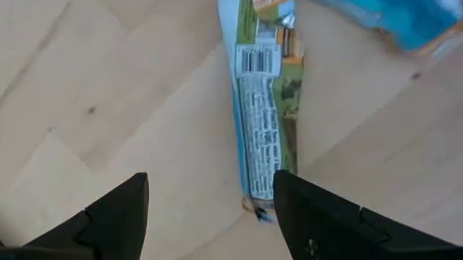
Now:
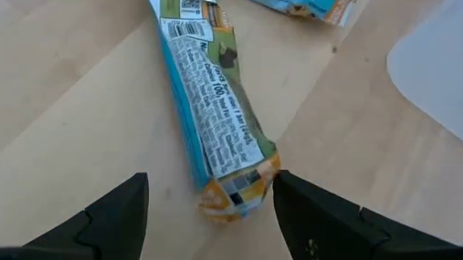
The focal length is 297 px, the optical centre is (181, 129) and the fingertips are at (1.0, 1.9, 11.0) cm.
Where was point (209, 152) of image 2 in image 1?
[251, 180]
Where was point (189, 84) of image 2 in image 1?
[247, 125]
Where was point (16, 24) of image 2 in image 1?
[124, 43]
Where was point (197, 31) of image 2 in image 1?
[266, 63]
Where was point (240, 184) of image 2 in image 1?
[266, 206]
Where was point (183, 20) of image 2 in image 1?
[256, 46]
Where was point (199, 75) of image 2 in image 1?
[256, 120]
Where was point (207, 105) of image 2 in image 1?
[256, 148]
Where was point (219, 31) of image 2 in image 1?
[288, 64]
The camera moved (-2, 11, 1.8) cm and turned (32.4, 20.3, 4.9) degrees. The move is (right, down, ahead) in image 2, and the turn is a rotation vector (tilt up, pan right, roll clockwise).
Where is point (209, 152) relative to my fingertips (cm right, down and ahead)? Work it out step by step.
Same point in image 1: (251, 180)
Lens distortion: small
With the camera's turn undone = (251, 180) rotated by (-32.4, -20.3, -4.9) degrees = (160, 390)
Shift in y = 390 - 152 = 238 px
Pixels from centre = 390 - 129 = 261 px
Depth = (focal length * move down - pixels from centre * move ahead) / shift = (297 * 11 - 261 * 1.8) / 238 = (3267 - 469.8) / 238 = 2797.2 / 238 = 11.8 cm
Right of the camera = (x - centre x) * depth / focal length = (209 - 181) * 11.8 / 297 = 1.1 cm
Down from the camera = (y - centre y) * depth / focal length = (152 - 129) * 11.8 / 297 = 0.9 cm
Offset = (right, down, depth) - fingertips = (1.1, 0.9, 11.8) - (1.0, 1.9, 11.0) = (0.1, -1.0, 0.8) cm
Would the fingertips close on that exact spot? maybe
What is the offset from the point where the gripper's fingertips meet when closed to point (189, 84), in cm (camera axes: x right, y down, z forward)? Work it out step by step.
Same point in image 1: (247, 125)
Lens distortion: small
With the camera's turn undone = (247, 125) rotated by (-32.4, -20.3, -4.9) degrees = (147, 310)
Shift in y = 310 - 84 = 226 px
Pixels from centre = 310 - 129 = 181 px
Depth = (focal length * move down - pixels from centre * move ahead) / shift = (297 * 11 - 181 * 1.8) / 226 = (3267 - 325.8) / 226 = 2941.2 / 226 = 13.0 cm
Right of the camera = (x - centre x) * depth / focal length = (189 - 181) * 13.0 / 297 = 0.4 cm
Down from the camera = (y - centre y) * depth / focal length = (84 - 129) * 13.0 / 297 = -2.0 cm
Offset = (right, down, depth) - fingertips = (0.4, -2.0, 13.0) - (1.0, 1.9, 11.0) = (-0.6, -3.9, 2.0) cm
Would the fingertips close on that exact spot? no
